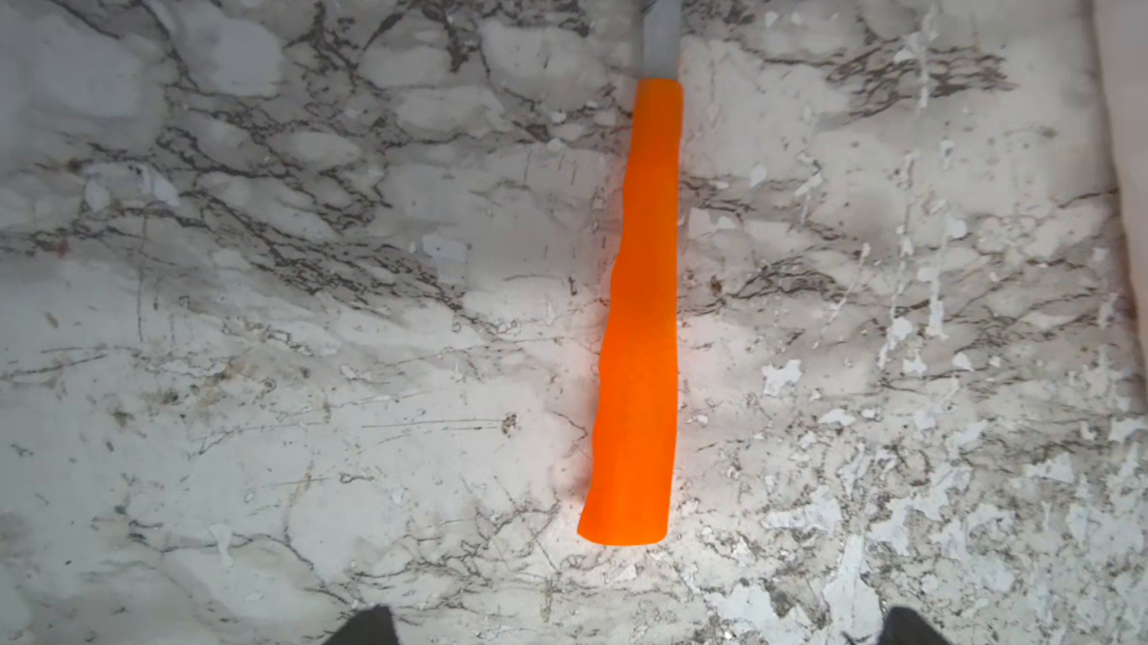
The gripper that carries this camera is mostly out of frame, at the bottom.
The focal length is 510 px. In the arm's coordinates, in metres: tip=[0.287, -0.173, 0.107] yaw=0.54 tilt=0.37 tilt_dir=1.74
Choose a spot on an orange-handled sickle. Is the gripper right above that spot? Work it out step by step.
Orange-handled sickle: at (628, 504)
Where the gripper would land: (588, 464)
Offset right in the picture ≈ 0.013 m
Offset up in the picture ≈ -0.012 m
Picture right, in the arm's axes = (cos(yaw), sin(yaw)) = (cos(0.54), sin(0.54)) = (0.858, 0.514)
Picture up, in the arm's axes = (-sin(yaw), cos(yaw)) = (-0.514, 0.858)
Move = offset right × picture right + offset up × picture up = 0.013 × (0.858, 0.514) + (-0.012) × (-0.514, 0.858) = (0.017, -0.004) m
Goal = tip + move = (0.287, -0.173) + (0.017, -0.004) = (0.304, -0.177) m
Length of the move = √(0.017² + (-0.004)²) = 0.017 m
Lined up (within 0.02 m)? 0.017 < 0.02, so yes
